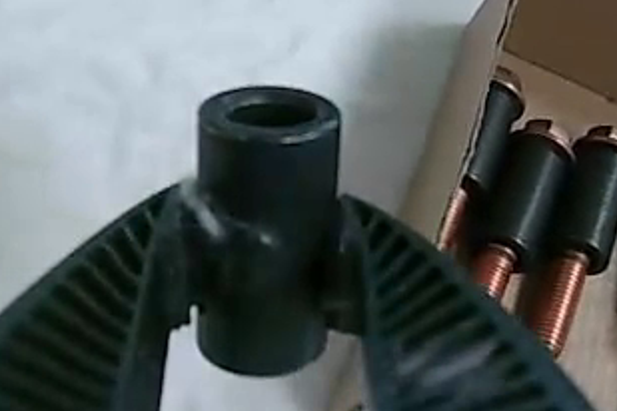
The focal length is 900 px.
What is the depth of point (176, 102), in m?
0.24
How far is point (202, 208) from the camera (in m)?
0.13
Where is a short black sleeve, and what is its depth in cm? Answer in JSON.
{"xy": [262, 316], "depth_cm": 12.8}
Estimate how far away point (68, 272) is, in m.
0.11
